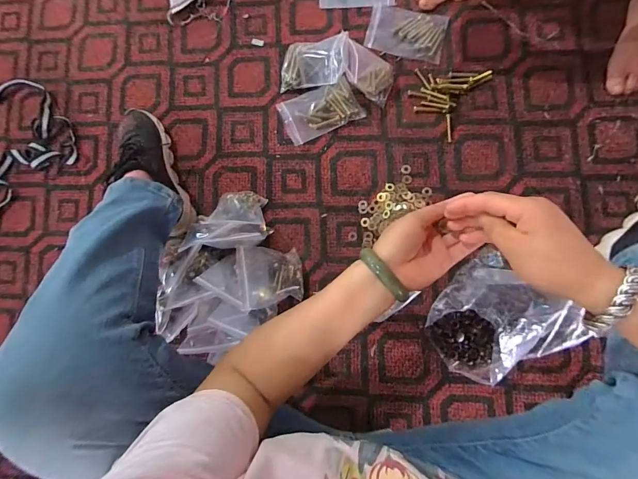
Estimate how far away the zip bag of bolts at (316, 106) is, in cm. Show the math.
Opposite edges: (283, 126), (355, 96)
Real size ≈ 15.1 cm
Apparent size = √((355 − 283)² + (126 − 96)²) = 78 px
Focal length ≈ 330 px
Distance from the camera = focal length × real size / apparent size = 330 × 15.1 / 78 = 63.9 cm
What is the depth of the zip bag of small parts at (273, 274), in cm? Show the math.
Opposite edges: (237, 278), (303, 278)
Real size ≈ 11.4 cm
Apparent size = 303 − 237 = 66 px
Distance from the camera = focal length × real size / apparent size = 330 × 11.4 / 66 = 57.0 cm
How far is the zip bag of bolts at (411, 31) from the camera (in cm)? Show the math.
Opposite edges: (368, 26), (443, 40)
Real size ≈ 15.0 cm
Apparent size = √((443 − 368)² + (40 − 26)²) = 76 px
Distance from the camera = focal length × real size / apparent size = 330 × 15.0 / 76 = 65.1 cm
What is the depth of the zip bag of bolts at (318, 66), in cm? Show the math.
Opposite edges: (281, 71), (345, 58)
Real size ≈ 12.4 cm
Apparent size = √((345 − 281)² + (71 − 58)²) = 65 px
Distance from the camera = focal length × real size / apparent size = 330 × 12.4 / 65 = 63.0 cm
